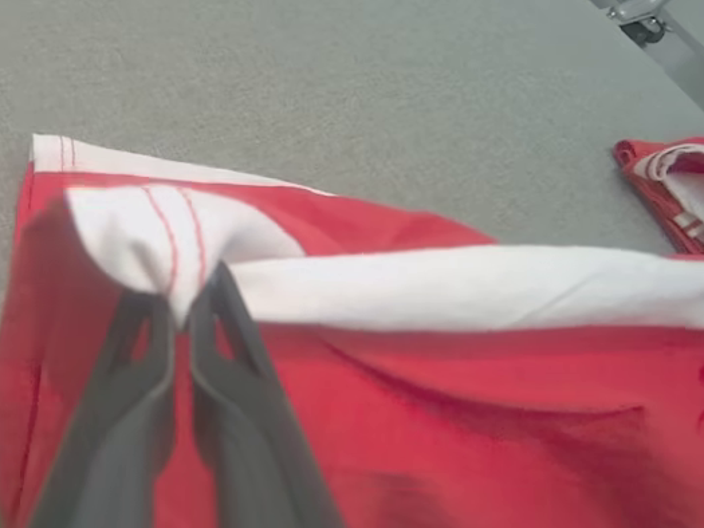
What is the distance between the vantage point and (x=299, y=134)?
1.162 feet

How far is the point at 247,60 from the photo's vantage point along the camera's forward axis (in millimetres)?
371

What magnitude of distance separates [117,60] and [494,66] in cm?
28.2

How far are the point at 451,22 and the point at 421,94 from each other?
11.1 cm

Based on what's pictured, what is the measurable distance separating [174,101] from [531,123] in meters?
0.253

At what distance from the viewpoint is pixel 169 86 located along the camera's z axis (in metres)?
0.330

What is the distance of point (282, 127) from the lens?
0.350 meters

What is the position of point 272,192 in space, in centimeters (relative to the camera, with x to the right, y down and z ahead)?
(-3.6, -3.4, 30.6)

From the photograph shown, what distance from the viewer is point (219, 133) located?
0.327 metres

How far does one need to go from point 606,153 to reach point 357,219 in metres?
0.253

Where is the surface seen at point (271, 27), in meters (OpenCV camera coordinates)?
(-0.048, -0.148, 0.401)

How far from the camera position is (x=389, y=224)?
326 millimetres

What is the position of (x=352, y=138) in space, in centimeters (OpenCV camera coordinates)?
(0.0, -7.0, 37.2)

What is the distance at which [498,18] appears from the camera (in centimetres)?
54.2

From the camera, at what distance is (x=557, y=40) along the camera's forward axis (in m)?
0.565

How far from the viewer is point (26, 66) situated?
294 mm
